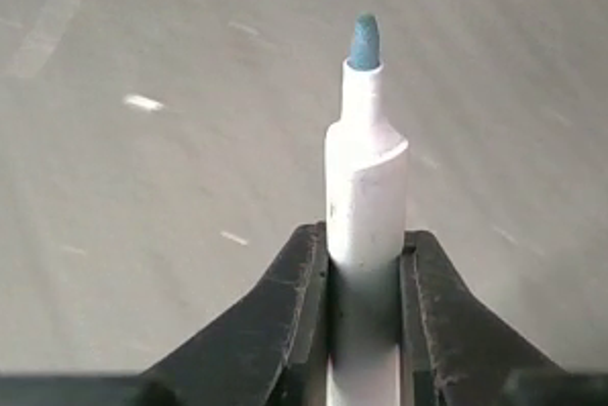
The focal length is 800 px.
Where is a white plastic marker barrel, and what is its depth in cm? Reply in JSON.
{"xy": [368, 151], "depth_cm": 11.8}
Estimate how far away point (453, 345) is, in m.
0.089
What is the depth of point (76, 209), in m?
0.362
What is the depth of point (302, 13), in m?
0.356
